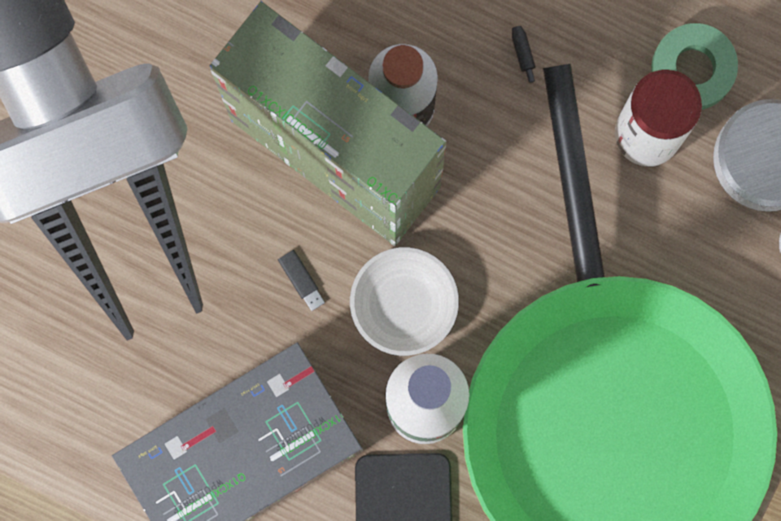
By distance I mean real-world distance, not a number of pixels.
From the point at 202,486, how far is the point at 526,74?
415 mm

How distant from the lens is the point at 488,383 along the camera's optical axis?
1819mm

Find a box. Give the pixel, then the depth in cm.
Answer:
(241, 446), 178.0 cm

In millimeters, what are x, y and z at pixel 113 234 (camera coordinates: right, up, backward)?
(-219, 20, -1861)

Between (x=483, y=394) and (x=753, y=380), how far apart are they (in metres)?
0.208

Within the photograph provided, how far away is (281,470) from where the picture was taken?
177.7 cm

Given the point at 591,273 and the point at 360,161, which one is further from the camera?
the point at 591,273

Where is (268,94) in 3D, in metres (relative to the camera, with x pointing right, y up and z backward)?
(-0.085, 0.117, -1.646)

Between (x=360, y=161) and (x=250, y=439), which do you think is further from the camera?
(x=250, y=439)

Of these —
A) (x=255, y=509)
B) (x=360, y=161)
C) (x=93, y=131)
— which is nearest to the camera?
(x=93, y=131)

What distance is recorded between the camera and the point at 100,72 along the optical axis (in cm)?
187.6

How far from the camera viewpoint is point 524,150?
6.128 ft

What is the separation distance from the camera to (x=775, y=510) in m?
2.526

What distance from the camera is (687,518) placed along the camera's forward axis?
72.03 inches

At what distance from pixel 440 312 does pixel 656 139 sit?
0.229m

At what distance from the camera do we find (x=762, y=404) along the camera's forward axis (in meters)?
1.806

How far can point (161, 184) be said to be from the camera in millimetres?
1513

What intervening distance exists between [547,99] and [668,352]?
0.223 m
